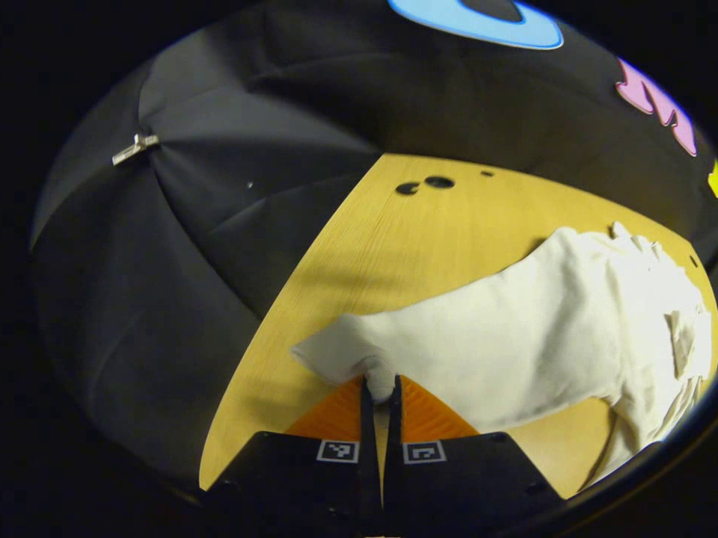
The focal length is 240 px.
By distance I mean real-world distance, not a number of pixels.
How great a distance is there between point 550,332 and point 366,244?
0.808 feet

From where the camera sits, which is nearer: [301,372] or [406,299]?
[301,372]

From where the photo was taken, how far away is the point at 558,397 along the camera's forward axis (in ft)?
0.381

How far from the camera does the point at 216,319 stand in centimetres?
50.7

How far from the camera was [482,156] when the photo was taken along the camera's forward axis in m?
0.418

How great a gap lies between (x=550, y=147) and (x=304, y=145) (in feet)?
1.692

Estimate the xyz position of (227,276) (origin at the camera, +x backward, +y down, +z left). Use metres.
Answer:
(-0.509, 0.018, 0.313)

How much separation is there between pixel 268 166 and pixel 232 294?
0.344 meters

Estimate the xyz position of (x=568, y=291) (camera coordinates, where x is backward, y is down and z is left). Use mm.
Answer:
(-182, 27, -221)

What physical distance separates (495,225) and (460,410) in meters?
0.283

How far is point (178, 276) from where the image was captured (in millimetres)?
415

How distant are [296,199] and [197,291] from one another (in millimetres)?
334

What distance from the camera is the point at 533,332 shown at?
0.172m

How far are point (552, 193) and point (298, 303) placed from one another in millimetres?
522

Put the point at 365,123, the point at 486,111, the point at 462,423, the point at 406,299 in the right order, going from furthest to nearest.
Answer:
the point at 365,123 > the point at 486,111 > the point at 406,299 > the point at 462,423

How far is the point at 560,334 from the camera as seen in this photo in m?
0.155

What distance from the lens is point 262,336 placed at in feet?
0.766

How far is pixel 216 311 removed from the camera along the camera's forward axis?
0.503 metres

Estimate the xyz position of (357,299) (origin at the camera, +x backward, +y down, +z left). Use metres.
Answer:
(-0.252, 0.036, 0.002)

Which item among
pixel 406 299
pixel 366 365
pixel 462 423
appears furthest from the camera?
pixel 406 299

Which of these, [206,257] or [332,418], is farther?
[206,257]

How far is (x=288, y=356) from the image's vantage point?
21.2 cm
